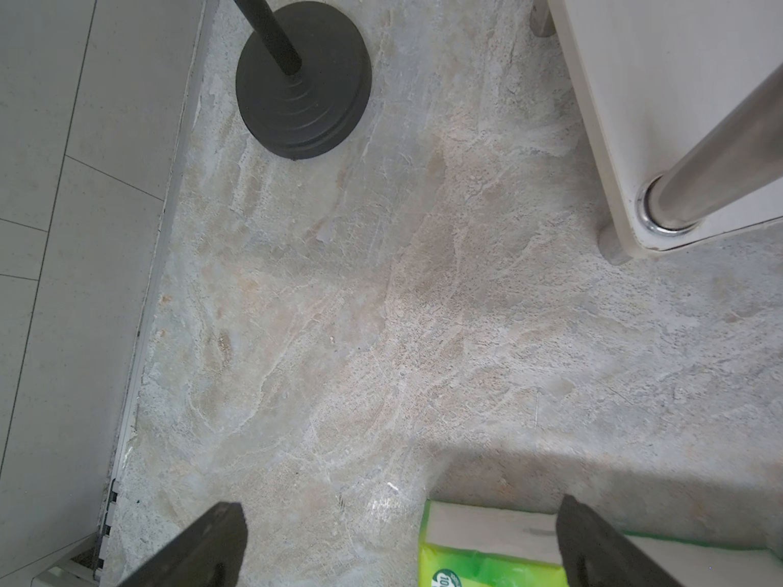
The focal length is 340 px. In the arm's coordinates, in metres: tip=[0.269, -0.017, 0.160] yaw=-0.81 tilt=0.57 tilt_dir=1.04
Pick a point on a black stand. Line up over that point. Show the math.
Black stand: at (305, 67)
Going straight down, the gripper lands at: (440, 410)
Gap right in the picture ≈ -0.098 m
Gap up in the picture ≈ 0.239 m
Picture right, in the arm's axes = (cos(yaw), sin(yaw)) = (cos(-0.81), sin(-0.81)) = (0.689, -0.724)
Picture up, in the arm's axes = (-sin(yaw), cos(yaw)) = (0.724, 0.689)
Move = gap right * picture right + gap up * picture up = -0.098 * (0.689, -0.724) + 0.239 * (0.724, 0.689) = (0.106, 0.236) m
Goal = tip + move = (0.269, -0.017) + (0.106, 0.236) = (0.375, 0.219) m
Length of the move = sqrt(0.106^2 + 0.236^2) = 0.259 m
Already lined up (within 0.02 m)? 0.259 >= 0.02, so no
